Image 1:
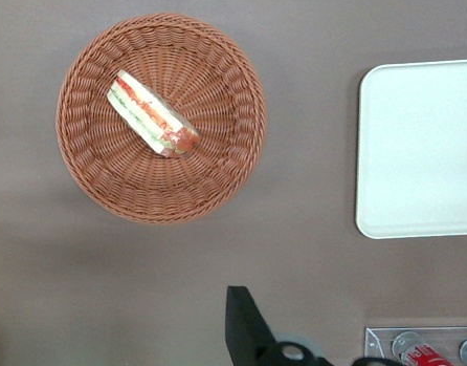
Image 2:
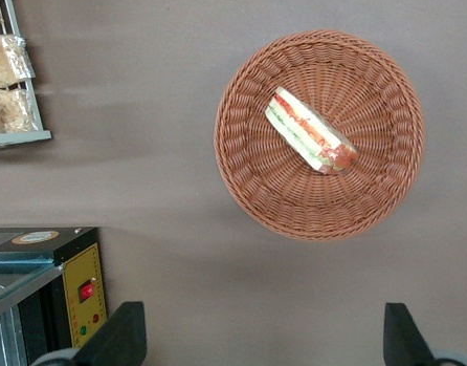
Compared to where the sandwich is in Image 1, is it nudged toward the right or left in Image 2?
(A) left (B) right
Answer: (B) right
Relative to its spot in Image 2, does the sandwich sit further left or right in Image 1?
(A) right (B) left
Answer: (B) left
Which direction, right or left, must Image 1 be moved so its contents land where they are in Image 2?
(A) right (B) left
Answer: (A) right
